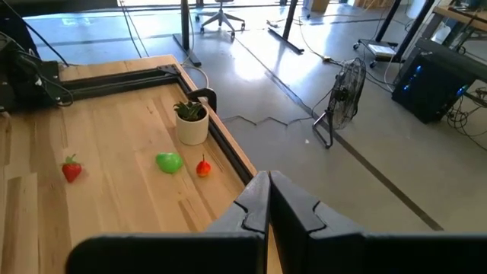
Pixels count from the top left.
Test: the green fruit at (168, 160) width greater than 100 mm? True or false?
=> false
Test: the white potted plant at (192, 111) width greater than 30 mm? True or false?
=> true
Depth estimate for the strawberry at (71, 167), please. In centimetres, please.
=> 47.3
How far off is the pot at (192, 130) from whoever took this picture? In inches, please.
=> 22.0
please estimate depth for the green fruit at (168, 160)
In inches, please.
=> 20.8
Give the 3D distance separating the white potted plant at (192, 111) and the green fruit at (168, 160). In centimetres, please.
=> 12.1
